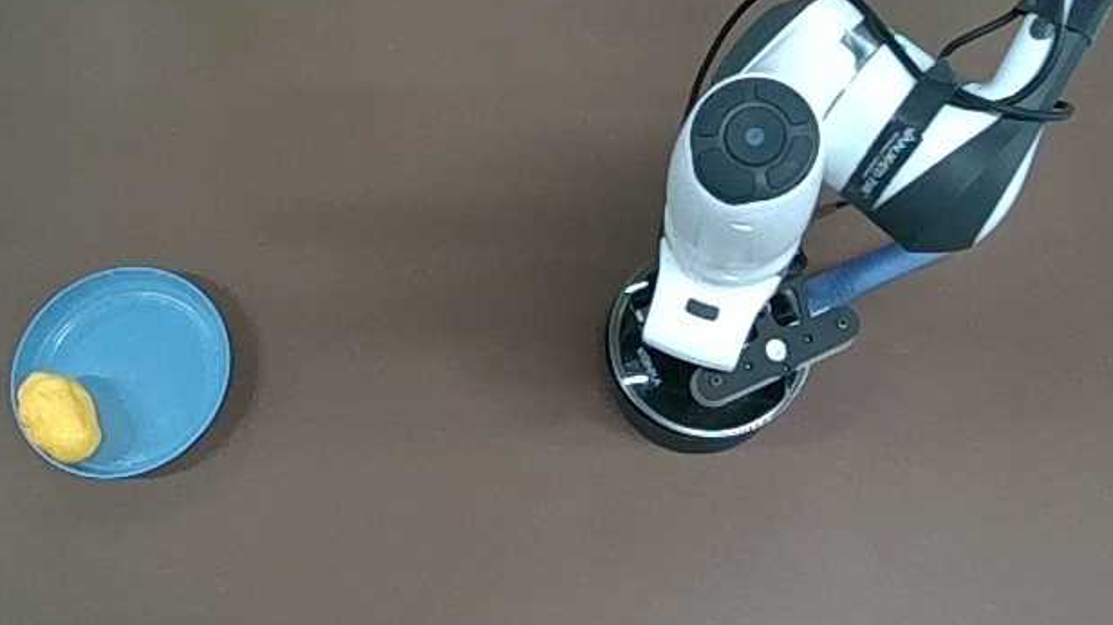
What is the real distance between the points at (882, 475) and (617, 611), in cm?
26.8
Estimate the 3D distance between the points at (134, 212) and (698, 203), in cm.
71.2
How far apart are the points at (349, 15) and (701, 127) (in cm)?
69.2
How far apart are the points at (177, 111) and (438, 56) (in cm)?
26.5
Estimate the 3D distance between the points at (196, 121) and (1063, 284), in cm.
86.0
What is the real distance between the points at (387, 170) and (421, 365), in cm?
20.4
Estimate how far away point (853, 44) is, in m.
0.667
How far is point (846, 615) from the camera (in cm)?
102.3
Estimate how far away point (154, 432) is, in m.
1.067
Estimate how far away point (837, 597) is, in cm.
102.9
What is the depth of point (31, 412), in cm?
101.3
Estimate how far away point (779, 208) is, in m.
0.626
